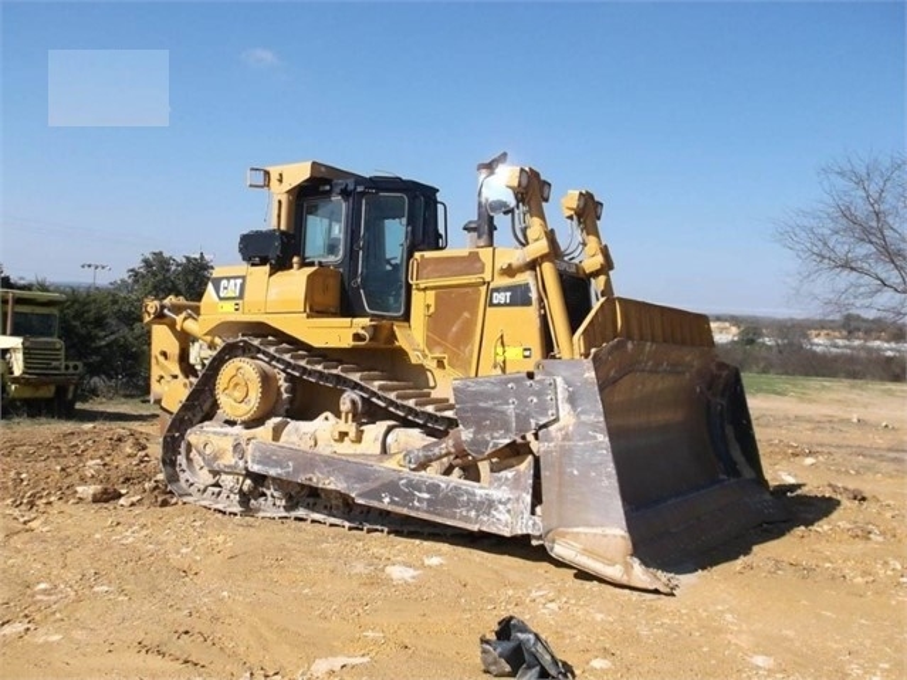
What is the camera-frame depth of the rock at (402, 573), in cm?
552.7
